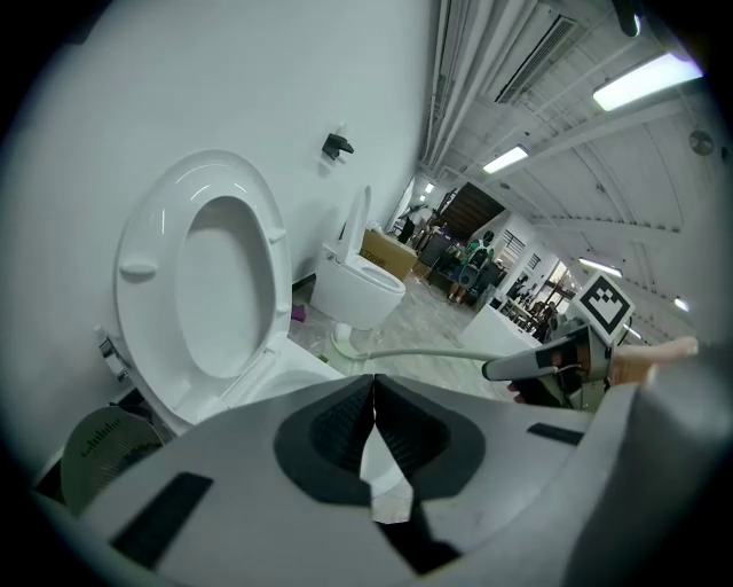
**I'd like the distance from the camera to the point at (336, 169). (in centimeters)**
Depth: 98.3 cm.

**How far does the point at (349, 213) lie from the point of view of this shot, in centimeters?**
It's about 103.6 cm away.

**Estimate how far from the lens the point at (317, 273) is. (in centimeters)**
About 119.9 cm.

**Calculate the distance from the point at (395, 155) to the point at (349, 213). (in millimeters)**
Looks like 1602 mm.

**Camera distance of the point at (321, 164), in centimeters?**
Somewhere near 82.2 cm.

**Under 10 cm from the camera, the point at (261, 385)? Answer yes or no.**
No

